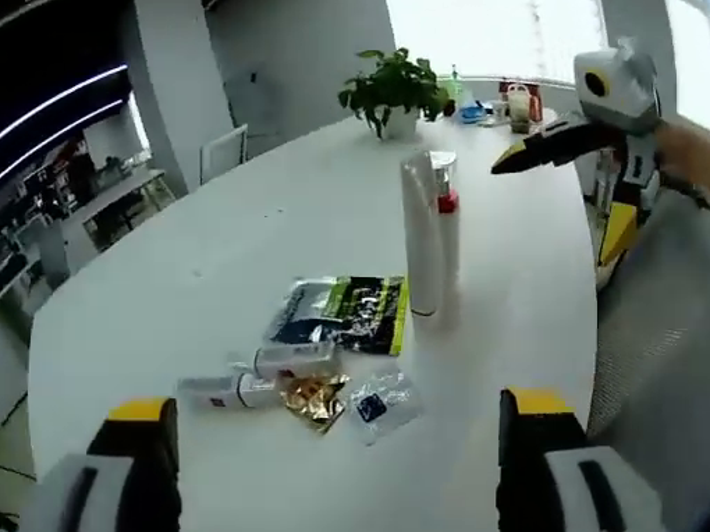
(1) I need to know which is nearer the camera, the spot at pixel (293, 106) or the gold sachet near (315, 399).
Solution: The gold sachet near (315, 399)
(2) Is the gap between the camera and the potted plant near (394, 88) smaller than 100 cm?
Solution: Yes
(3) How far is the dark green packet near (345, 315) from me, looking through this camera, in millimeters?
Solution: Roughly 340 mm
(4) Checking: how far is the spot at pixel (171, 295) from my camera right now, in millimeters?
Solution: Roughly 439 mm
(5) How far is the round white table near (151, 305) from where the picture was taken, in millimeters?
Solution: Roughly 425 mm
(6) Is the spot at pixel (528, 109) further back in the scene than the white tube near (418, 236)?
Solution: Yes
